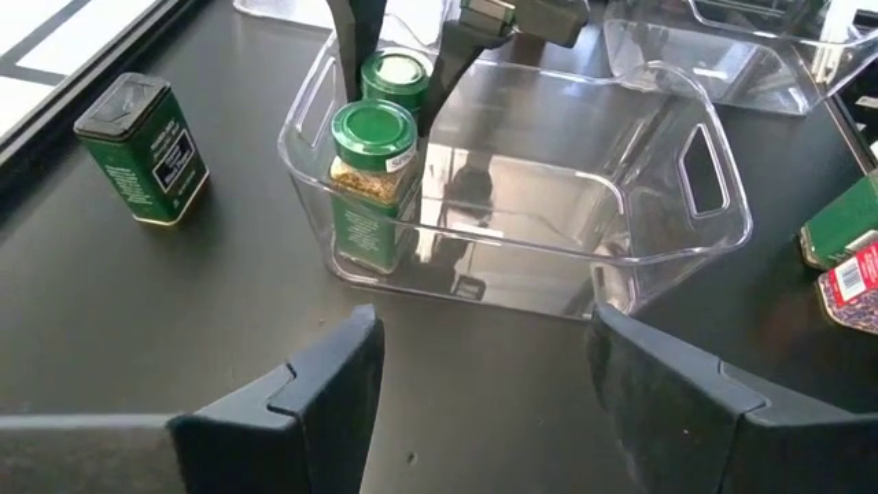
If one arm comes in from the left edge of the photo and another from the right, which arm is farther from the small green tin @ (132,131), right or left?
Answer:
right
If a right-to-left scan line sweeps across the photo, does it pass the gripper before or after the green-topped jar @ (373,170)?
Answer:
before
